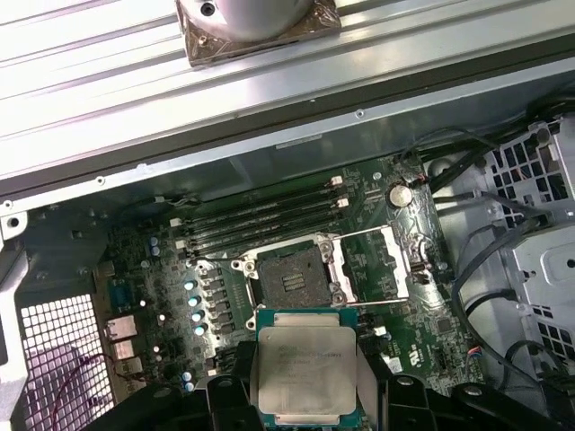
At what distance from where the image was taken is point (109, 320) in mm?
297

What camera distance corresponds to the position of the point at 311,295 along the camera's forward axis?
1.046 feet

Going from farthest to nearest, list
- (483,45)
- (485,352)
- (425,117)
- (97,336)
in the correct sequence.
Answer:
(483,45), (485,352), (97,336), (425,117)

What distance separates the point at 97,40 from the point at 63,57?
0.04 m

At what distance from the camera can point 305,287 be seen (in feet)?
1.05

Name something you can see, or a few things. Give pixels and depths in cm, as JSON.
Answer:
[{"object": "cpu", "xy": [305, 372], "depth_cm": 15.4}, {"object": "green motherboard", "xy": [145, 270], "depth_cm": 32.7}]

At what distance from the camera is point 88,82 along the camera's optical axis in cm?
36.6

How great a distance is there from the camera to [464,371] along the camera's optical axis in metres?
0.31

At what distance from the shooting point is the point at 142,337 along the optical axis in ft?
1.03

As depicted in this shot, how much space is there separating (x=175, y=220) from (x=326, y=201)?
0.14 m

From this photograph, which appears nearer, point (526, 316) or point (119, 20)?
point (526, 316)

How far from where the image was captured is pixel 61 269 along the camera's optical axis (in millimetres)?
238

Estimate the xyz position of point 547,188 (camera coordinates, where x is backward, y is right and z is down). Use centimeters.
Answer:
(-26.8, 20.0, -2.4)

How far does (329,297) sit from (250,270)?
0.07m

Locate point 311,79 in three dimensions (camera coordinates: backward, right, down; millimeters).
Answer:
(-360, 26, -142)

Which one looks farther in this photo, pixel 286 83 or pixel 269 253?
pixel 286 83

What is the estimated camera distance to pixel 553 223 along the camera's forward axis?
0.26 m

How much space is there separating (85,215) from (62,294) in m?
0.06
